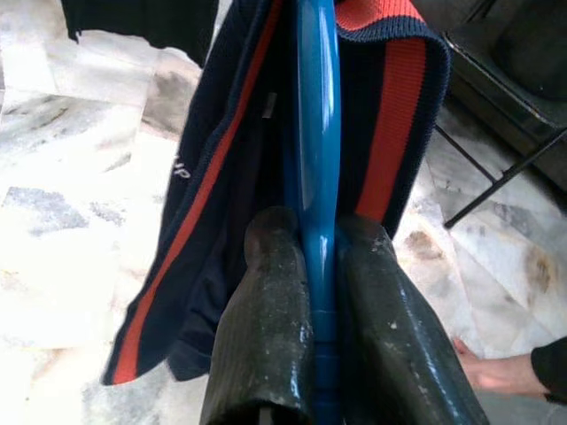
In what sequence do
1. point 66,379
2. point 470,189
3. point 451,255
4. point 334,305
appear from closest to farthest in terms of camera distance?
point 334,305
point 66,379
point 451,255
point 470,189

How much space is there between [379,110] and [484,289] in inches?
45.61

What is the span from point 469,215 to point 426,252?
275mm

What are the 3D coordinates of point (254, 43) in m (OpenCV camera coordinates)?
(-0.010, -0.054, 0.113)

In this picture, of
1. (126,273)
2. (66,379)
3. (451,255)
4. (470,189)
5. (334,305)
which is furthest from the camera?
(470,189)

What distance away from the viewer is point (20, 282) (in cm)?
74.3

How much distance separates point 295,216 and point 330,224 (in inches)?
0.48

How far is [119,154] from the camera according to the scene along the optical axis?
0.955 meters

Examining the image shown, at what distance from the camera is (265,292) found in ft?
0.208

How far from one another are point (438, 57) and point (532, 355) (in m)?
0.778

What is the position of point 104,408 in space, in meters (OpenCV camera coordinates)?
(-0.349, 0.376, 0.683)

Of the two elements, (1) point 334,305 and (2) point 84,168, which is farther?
(2) point 84,168

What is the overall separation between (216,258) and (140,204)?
0.797 meters

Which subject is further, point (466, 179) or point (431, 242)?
point (466, 179)

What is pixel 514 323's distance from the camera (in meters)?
1.039

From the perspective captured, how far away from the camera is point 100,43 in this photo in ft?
3.764

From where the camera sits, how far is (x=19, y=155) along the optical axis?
2.898ft

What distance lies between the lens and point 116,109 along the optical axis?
102.9cm

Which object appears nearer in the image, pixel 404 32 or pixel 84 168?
pixel 404 32

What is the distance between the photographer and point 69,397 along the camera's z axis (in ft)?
2.210

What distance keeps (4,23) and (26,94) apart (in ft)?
1.010

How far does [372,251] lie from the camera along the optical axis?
72 mm

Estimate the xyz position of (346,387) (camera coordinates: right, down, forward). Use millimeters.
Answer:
(11, 31, 64)
